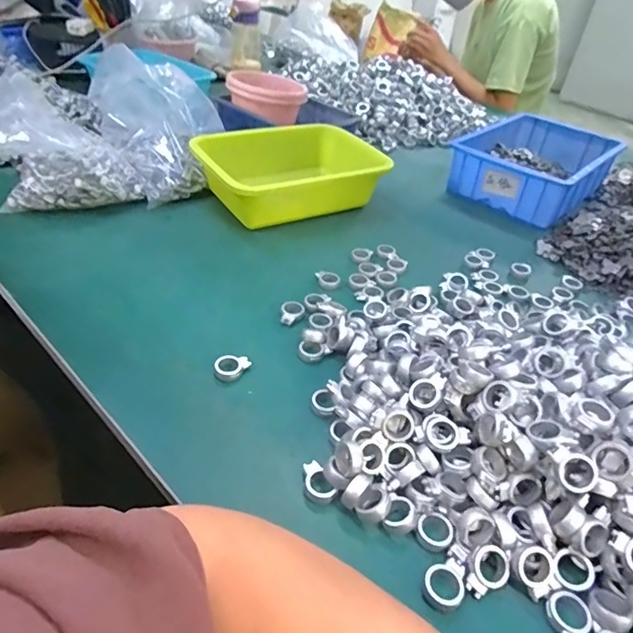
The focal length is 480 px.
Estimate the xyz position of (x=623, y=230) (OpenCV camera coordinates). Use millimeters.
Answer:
(419, -118, 659)

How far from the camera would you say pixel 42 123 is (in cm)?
70.8

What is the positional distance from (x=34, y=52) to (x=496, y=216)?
1.12 meters

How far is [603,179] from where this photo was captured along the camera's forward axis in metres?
0.87

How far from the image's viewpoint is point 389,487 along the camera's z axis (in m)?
0.37

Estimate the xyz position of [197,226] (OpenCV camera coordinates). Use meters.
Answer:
(-0.162, -0.122, 0.655)

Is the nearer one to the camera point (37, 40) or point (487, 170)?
point (487, 170)

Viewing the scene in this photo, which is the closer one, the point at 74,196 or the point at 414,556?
the point at 414,556

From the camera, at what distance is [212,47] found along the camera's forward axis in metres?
1.36

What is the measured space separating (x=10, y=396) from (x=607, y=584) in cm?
81.9

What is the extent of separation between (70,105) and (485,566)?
0.94 meters

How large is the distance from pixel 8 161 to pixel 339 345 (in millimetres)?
626

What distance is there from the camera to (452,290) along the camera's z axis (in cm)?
58.4

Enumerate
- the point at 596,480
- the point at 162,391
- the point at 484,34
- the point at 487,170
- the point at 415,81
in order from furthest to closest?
the point at 484,34 > the point at 415,81 > the point at 487,170 > the point at 162,391 > the point at 596,480

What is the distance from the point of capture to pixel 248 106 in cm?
87.9

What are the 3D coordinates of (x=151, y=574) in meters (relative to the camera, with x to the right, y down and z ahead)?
(-0.066, 0.103, 0.192)

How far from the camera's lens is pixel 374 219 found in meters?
0.74

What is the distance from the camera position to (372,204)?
0.78m

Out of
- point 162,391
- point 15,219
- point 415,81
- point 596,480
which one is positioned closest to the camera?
point 596,480

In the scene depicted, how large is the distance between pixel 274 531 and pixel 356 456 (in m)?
0.11

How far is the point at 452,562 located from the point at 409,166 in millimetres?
748

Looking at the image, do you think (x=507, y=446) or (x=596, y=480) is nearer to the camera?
(x=596, y=480)

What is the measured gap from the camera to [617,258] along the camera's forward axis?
2.095 ft
